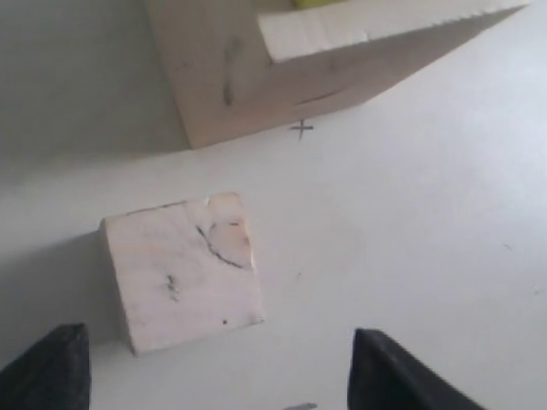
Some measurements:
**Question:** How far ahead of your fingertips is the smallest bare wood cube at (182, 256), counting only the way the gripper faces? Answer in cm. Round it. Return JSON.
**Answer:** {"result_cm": 3}

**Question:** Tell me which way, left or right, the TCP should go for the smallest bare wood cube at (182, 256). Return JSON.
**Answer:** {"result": "left"}

